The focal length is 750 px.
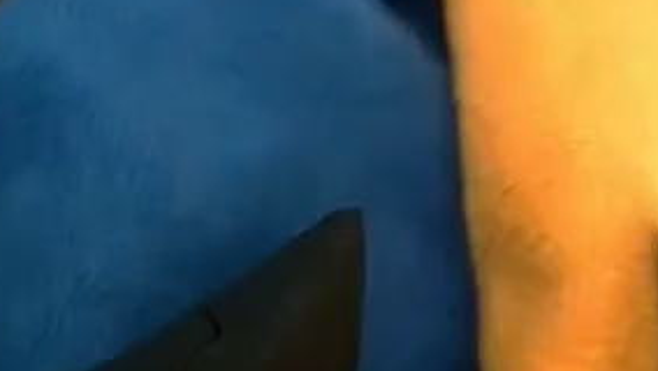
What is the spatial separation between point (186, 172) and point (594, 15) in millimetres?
74

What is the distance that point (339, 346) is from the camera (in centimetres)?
9.1

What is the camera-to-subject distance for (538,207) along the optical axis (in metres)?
0.106

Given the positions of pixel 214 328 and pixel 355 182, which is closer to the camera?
pixel 214 328

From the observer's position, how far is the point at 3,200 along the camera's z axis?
0.348ft

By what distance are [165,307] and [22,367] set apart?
0.058 ft

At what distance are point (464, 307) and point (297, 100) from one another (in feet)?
0.137

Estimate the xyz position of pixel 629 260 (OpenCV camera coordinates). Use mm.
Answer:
(43, 11, 105)

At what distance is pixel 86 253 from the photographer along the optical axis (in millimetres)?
106

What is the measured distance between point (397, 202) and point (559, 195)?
26 mm

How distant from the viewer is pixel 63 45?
0.372 ft

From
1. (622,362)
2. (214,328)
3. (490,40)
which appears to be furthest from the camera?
(490,40)

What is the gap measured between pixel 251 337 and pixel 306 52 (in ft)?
0.204

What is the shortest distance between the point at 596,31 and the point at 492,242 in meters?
0.044

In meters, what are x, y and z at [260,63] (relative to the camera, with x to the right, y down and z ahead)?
(-0.010, -0.019, 0.120)

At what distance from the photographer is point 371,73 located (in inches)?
4.88

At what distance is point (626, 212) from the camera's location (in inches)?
4.24

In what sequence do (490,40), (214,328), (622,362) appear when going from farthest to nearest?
(490,40) → (622,362) → (214,328)

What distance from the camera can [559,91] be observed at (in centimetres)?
11.4

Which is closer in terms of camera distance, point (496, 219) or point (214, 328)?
point (214, 328)

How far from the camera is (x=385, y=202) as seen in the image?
0.119 m

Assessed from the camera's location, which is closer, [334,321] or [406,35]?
[334,321]

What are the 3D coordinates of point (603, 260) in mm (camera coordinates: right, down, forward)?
(39, 11, 104)
